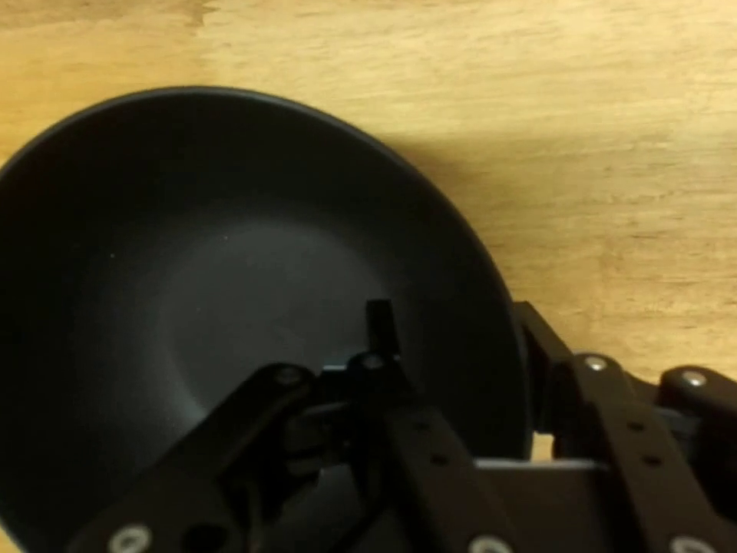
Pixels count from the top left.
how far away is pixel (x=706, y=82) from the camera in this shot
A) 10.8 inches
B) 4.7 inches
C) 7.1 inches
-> C) 7.1 inches
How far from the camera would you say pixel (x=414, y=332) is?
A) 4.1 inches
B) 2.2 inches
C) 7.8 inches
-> C) 7.8 inches
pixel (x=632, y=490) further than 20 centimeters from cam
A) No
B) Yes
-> A) No
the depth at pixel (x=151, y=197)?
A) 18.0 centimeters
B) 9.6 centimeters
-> A) 18.0 centimeters
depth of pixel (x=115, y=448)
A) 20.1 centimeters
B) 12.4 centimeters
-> A) 20.1 centimeters
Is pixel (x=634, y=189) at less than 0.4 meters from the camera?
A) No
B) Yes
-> B) Yes
